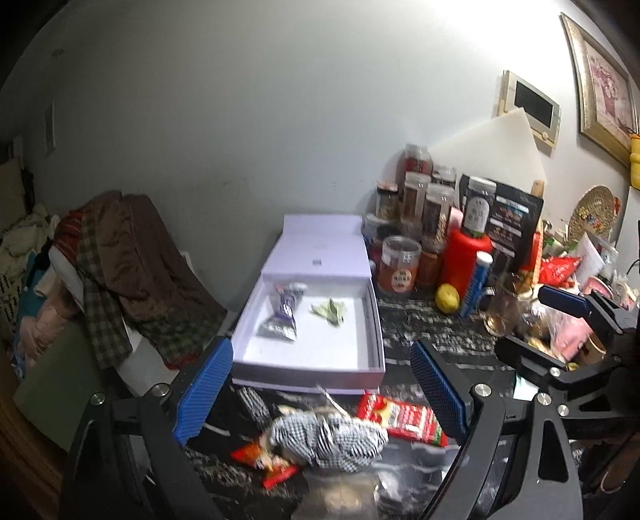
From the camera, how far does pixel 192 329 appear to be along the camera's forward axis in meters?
0.766

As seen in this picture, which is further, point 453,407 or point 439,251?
point 439,251

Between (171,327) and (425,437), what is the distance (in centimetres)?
80.3

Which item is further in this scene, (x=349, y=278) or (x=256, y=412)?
(x=349, y=278)

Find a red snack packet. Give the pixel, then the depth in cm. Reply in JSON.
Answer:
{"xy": [402, 418], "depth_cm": 27.6}

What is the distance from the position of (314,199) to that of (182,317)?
61.1 cm

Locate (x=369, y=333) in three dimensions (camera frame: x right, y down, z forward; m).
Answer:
(0.090, 0.112, 0.425)

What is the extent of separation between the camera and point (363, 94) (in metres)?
0.505

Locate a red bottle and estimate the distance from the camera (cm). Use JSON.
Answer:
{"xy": [464, 260], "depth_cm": 43.7}

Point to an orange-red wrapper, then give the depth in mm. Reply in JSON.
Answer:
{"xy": [264, 460], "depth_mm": 211}

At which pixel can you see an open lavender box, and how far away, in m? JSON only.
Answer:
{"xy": [308, 360], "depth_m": 0.378}

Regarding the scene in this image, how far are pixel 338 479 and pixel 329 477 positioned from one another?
11mm

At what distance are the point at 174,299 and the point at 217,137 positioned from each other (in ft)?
1.869

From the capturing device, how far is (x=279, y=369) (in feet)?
1.013

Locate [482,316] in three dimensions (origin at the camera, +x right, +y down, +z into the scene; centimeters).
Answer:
(33.4, 9.3, 41.4)

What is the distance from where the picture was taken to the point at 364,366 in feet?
1.202

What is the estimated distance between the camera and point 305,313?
18.71 inches

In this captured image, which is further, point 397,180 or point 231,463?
point 397,180

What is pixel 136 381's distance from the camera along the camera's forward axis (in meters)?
0.536

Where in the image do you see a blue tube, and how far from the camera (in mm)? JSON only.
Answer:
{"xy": [476, 280], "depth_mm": 397}

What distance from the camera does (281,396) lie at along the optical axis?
32.3 centimetres

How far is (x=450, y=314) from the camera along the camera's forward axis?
0.465 meters

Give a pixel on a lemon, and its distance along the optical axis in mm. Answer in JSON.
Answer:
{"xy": [447, 298], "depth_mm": 445}
